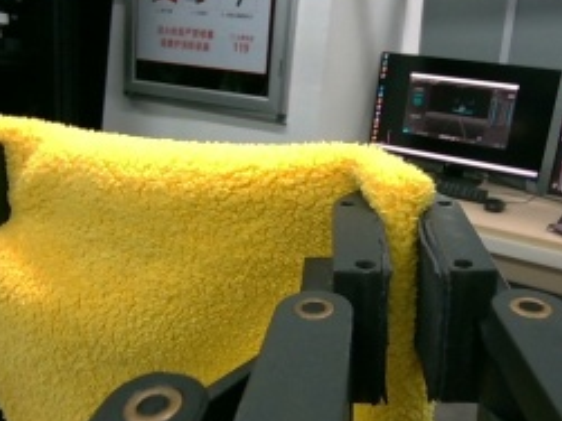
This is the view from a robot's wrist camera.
- measured depth of pixel <88, 289>: 0.146 metres
- pixel <424, 325> camera range: 0.086 metres
- pixel <406, 227> vs pixel <88, 254> farther: pixel <88, 254>
- viewer distance to pixel <43, 209>: 0.151 metres
- pixel <43, 209>–pixel <424, 325> distance: 0.116 metres
- pixel <75, 321> depth value: 0.149 metres
